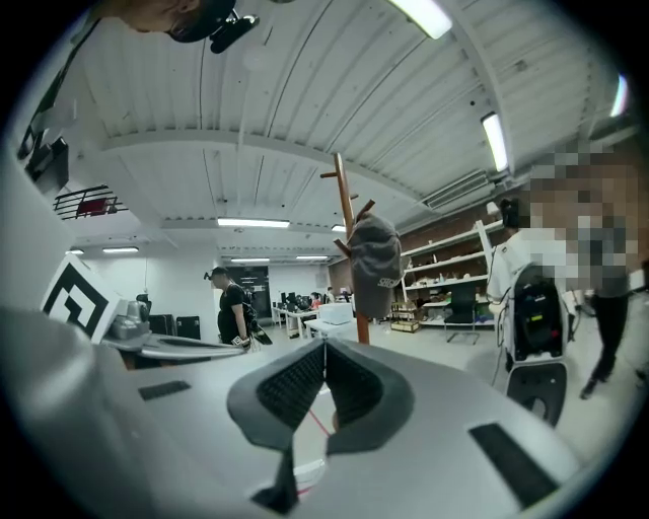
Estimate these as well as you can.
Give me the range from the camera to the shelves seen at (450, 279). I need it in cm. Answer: 271
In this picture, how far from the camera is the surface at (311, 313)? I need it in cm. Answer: 346
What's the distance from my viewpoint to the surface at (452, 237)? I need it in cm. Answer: 265
